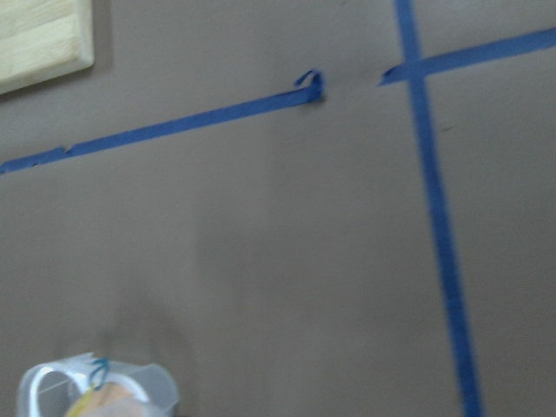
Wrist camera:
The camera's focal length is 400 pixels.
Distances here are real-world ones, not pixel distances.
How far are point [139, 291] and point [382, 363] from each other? Approx. 173 millimeters.
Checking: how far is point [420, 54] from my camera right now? Approx. 233 millimeters.
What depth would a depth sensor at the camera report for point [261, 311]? Approx. 256 millimeters.
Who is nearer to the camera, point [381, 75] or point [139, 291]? Point [381, 75].
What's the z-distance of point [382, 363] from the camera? Approx. 229 millimeters.
